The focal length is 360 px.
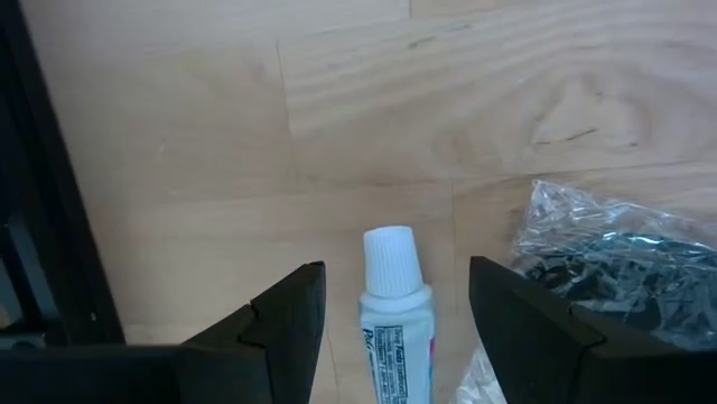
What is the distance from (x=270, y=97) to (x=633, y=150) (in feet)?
0.354

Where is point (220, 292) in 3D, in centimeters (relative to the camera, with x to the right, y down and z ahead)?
(-5.3, 3.2, 13.5)

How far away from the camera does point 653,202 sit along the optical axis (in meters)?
0.106

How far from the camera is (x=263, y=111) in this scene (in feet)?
0.371

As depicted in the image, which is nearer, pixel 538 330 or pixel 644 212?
pixel 538 330

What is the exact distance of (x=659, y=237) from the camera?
107mm

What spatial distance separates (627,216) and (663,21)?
0.173 feet

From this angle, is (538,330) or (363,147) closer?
(538,330)

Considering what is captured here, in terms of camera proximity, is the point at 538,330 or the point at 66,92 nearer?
the point at 538,330

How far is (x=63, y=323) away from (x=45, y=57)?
0.089m

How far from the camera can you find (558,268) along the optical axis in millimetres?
111

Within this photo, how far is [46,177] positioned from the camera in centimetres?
11.2

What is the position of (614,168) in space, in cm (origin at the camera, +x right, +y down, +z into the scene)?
(7.4, -1.1, 10.5)

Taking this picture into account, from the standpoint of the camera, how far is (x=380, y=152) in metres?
0.112

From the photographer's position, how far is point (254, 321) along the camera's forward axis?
67 mm

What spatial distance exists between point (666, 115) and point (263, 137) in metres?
0.117

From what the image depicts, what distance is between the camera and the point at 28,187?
11.0 cm

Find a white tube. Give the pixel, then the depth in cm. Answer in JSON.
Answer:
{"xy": [394, 320], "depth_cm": 10.1}
